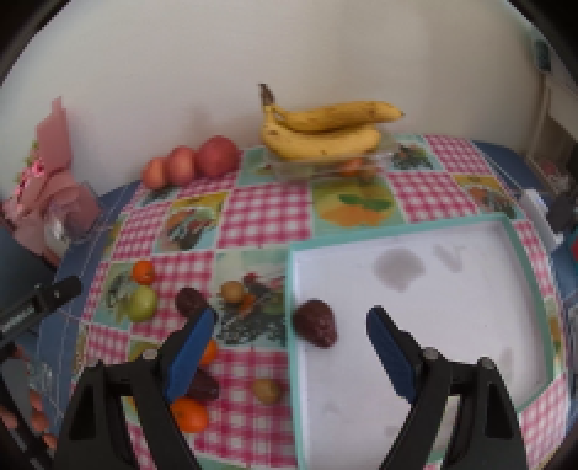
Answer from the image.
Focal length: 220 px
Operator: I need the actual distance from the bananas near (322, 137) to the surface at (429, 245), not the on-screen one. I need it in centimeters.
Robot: 19.9
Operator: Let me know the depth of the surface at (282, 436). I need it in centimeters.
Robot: 14.7
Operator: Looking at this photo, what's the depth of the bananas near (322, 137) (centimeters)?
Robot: 27.8
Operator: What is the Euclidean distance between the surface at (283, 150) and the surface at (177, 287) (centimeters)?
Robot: 22.1
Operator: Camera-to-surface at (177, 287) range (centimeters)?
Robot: 25.9
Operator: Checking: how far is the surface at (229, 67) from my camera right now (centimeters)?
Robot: 28.5
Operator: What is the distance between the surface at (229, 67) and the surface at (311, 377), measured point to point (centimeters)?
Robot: 46.5
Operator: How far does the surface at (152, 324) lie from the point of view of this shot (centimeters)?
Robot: 23.4
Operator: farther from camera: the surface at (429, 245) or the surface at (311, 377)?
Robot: surface at (429, 245)
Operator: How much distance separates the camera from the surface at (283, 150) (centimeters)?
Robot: 26.5
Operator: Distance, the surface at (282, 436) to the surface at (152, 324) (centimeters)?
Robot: 20.3
